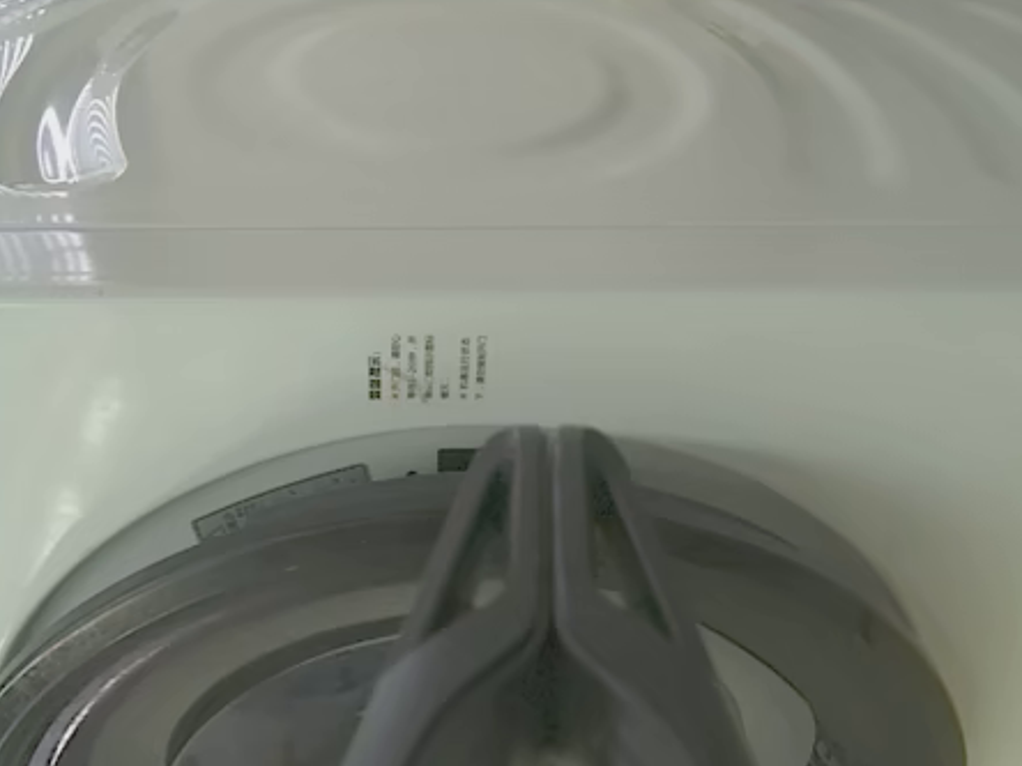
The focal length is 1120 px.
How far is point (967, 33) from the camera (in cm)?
72.7
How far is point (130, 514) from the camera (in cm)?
46.7
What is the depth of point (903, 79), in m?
0.649
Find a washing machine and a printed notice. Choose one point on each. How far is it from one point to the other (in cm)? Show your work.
Washing machine: at (33, 339), depth: about 42.9 cm
Printed notice: at (422, 366), depth: about 44.4 cm
Gap across the image: about 14.8 cm
Depth gap = 44.4 - 42.9 = 1.5 cm
Straight-line distance = sqrt(gap across the image^2 + depth gap^2) = sqrt(14.8^2 + 1.5^2) = 14.9 cm
